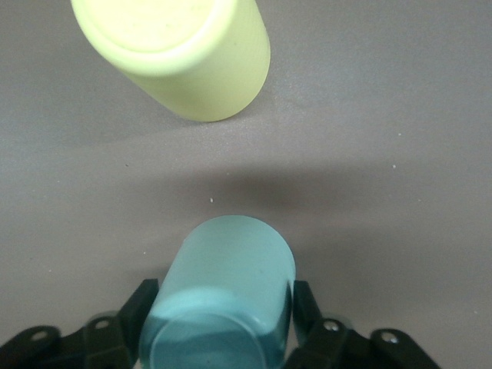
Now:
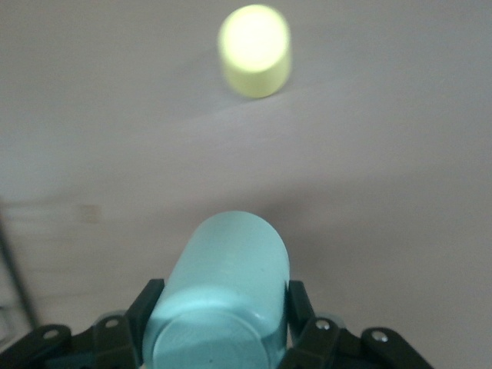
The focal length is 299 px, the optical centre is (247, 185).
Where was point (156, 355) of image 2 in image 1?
moved
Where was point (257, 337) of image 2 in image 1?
moved
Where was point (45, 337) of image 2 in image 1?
on the gripper
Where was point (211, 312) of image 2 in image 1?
moved
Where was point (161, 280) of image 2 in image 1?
on the gripper
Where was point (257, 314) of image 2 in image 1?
moved
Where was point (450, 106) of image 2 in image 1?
out of view
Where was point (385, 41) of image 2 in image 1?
[455, 39]
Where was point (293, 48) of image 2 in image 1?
[271, 36]
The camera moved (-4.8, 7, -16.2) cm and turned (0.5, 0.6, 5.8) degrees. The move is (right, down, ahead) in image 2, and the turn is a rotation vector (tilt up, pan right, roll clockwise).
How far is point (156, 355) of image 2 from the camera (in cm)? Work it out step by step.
Same point in image 1: it moved, so can't triangulate
Estimated depth ≈ 11.9 cm
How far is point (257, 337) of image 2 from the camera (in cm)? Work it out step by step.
Same point in image 1: it moved, so can't triangulate
Estimated depth ≈ 11.6 cm
